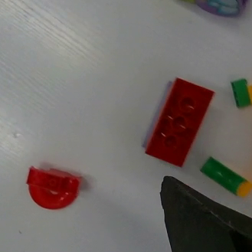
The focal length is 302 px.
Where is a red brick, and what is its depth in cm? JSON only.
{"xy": [180, 121], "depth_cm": 23.5}
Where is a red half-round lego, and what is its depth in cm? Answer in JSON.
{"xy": [54, 186], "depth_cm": 27.7}
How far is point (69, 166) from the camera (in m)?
0.289
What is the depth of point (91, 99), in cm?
27.8
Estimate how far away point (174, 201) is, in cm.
12.6
